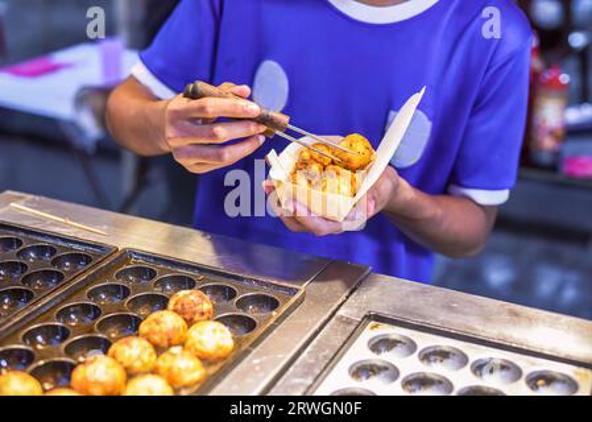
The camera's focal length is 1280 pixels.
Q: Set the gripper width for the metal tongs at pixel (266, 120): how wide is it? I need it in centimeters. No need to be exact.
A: 2 cm.
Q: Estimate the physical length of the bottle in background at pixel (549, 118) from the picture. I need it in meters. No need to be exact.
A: 0.17 m.
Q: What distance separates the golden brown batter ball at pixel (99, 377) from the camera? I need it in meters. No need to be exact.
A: 1.03 m.
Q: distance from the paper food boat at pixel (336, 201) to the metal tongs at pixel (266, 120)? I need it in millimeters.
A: 98 mm.
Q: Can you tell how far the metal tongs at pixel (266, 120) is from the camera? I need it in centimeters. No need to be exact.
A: 118 cm.
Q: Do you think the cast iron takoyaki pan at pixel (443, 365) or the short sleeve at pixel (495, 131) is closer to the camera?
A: The cast iron takoyaki pan.
